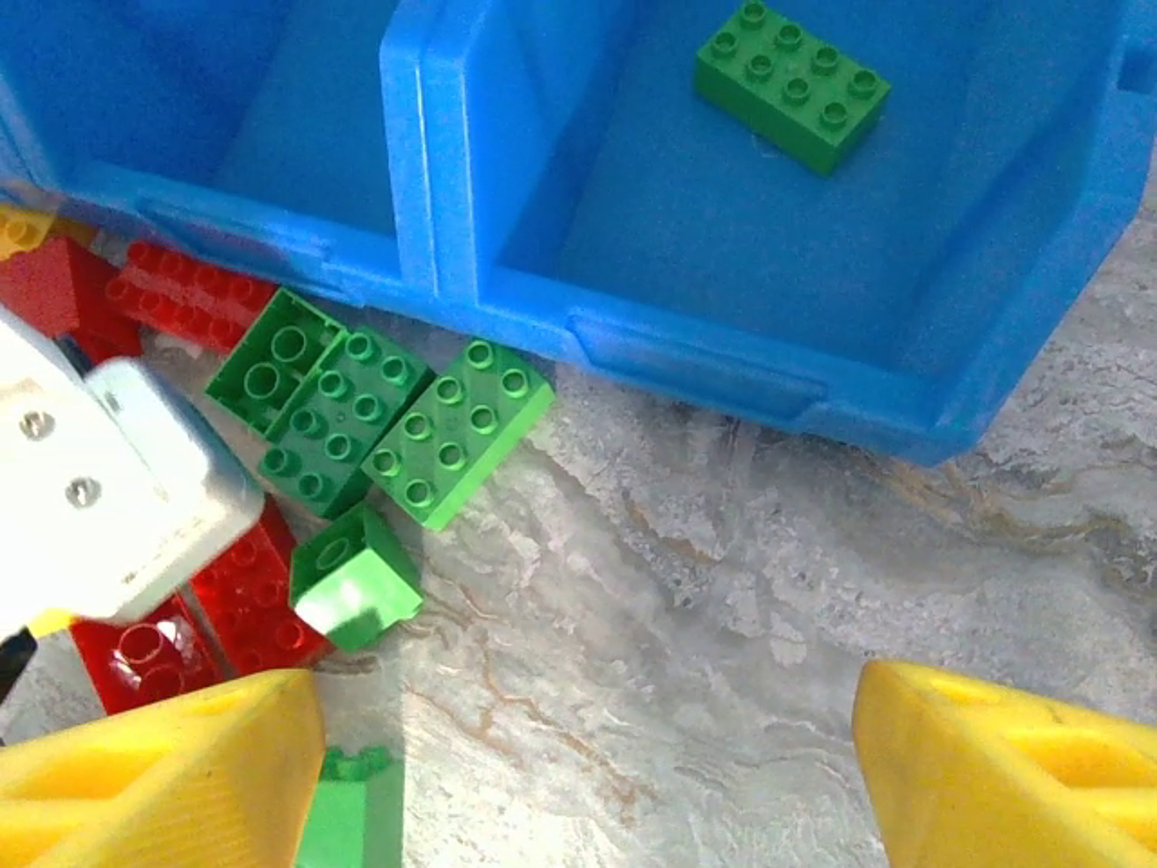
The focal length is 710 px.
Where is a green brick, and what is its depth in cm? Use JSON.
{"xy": [351, 577], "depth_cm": 22.0}
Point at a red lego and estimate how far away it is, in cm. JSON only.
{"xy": [147, 660], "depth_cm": 23.1}
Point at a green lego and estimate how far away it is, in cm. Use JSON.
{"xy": [765, 71], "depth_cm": 24.8}
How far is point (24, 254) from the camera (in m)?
0.26
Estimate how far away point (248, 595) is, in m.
0.23
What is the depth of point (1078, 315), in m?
0.24
